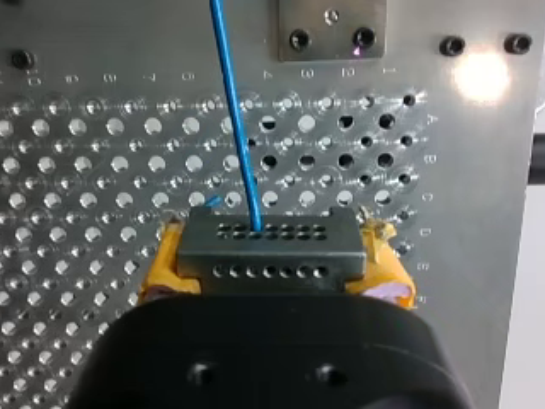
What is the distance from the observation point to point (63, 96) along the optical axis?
0.27 metres

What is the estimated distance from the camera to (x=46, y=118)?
0.28 meters

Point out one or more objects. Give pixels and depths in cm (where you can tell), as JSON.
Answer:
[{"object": "grey connector", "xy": [268, 249], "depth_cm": 11.7}, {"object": "blue cable", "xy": [239, 128]}]

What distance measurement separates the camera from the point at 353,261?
116 mm

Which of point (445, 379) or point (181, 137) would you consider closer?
point (445, 379)

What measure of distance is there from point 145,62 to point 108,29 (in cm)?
2.4

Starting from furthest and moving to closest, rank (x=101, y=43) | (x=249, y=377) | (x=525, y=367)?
(x=525, y=367) → (x=101, y=43) → (x=249, y=377)

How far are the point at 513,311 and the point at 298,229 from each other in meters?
0.27

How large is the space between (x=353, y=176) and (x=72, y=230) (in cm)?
16.4

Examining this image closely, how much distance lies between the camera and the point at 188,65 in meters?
0.27

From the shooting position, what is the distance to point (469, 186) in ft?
0.95

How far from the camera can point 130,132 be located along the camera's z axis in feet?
0.91

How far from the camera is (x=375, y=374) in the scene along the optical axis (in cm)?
7.4

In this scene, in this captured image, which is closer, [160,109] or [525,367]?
[160,109]

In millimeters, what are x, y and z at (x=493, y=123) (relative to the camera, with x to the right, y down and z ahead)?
(118, -43, 278)

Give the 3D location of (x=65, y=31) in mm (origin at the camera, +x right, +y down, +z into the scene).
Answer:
(-105, -87, 264)

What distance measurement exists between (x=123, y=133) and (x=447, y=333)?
225 millimetres

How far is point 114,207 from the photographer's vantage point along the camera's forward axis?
0.29m
